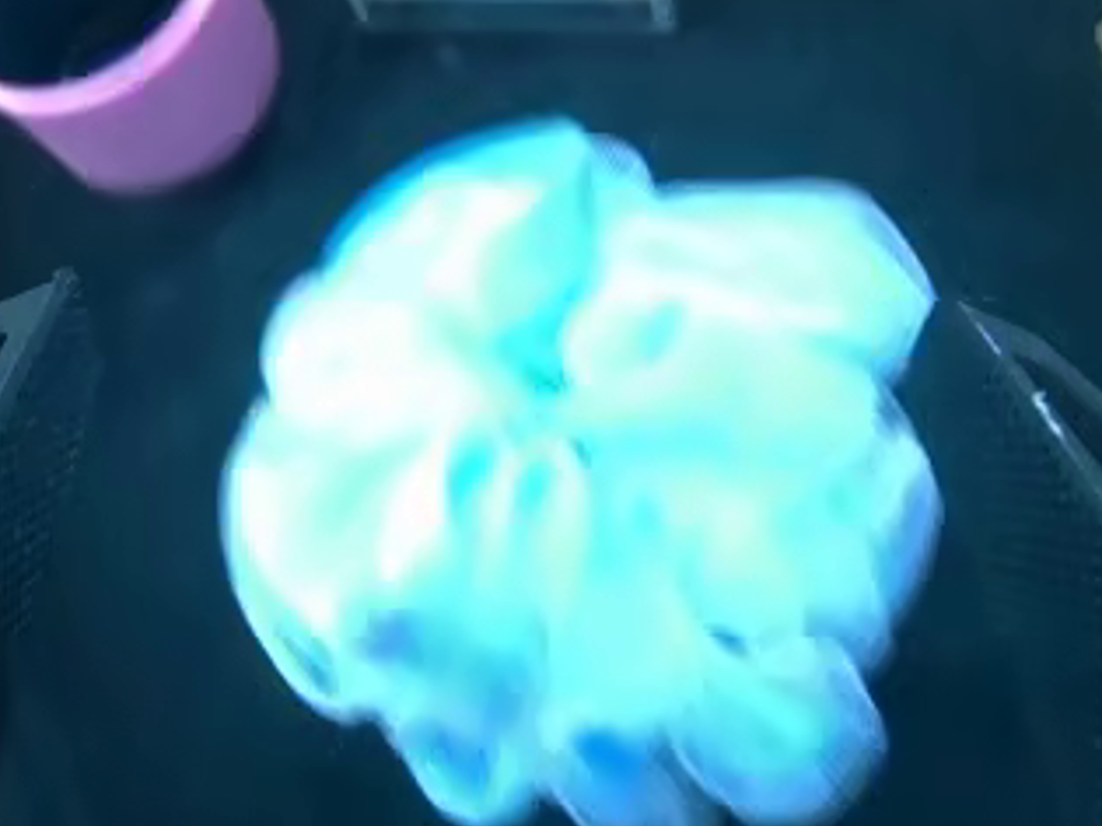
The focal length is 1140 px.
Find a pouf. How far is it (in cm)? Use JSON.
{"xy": [582, 498], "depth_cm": 18.3}
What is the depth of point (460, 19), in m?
0.338
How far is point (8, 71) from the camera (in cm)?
34.0
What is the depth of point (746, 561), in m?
0.183
